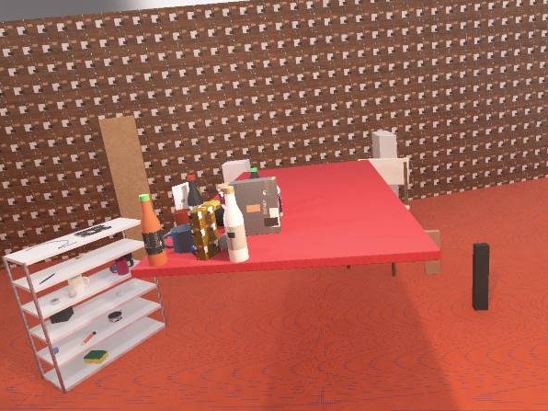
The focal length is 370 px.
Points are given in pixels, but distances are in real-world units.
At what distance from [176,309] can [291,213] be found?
1.616m

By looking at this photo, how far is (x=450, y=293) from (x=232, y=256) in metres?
1.966

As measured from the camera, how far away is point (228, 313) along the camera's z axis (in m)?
2.631

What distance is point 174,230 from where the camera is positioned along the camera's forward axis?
4.330ft

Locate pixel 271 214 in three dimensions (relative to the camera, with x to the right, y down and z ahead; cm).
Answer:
(-0.9, 3.3, 134.3)

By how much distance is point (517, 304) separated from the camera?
7.550ft

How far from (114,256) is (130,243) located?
0.218m

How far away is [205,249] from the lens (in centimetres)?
117.8

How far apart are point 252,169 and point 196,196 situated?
286 mm

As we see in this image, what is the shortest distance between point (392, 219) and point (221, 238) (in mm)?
625

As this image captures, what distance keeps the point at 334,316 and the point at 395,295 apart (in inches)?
19.42

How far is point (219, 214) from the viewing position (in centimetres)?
150.0

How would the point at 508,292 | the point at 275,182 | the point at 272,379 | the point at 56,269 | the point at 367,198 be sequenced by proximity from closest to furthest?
the point at 275,182
the point at 367,198
the point at 272,379
the point at 56,269
the point at 508,292

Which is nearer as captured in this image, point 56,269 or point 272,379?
point 272,379

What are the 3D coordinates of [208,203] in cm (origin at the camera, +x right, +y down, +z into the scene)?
(-31.9, -0.9, 179.3)

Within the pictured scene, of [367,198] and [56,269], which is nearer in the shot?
[367,198]

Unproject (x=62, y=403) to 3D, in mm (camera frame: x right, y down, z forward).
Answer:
(-1113, 1042, 1949)

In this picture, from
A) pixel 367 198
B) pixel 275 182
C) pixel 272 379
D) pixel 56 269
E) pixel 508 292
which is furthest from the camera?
pixel 508 292

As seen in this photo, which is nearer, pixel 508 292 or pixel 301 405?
pixel 301 405

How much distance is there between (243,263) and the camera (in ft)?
3.720

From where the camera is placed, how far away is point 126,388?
1999mm

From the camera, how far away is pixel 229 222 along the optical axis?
3.641 ft

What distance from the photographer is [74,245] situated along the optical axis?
2026 mm
